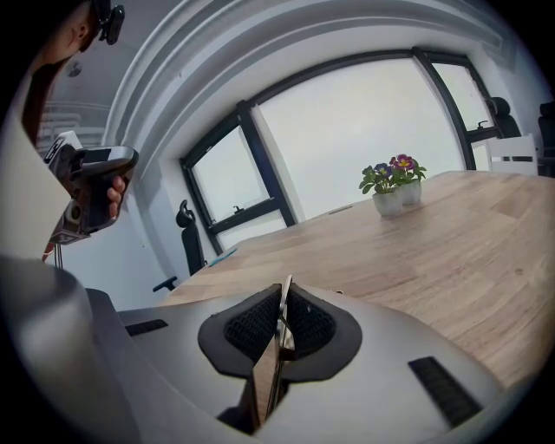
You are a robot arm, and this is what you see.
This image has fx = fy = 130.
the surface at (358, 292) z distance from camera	148 mm
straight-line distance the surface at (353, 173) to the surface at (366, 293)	933 mm
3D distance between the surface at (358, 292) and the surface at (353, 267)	59 mm
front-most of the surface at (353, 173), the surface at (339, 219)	The surface at (339, 219)
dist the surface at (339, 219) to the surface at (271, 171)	648 mm
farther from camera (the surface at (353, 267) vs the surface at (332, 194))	The surface at (332, 194)
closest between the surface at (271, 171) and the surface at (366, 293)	The surface at (366, 293)
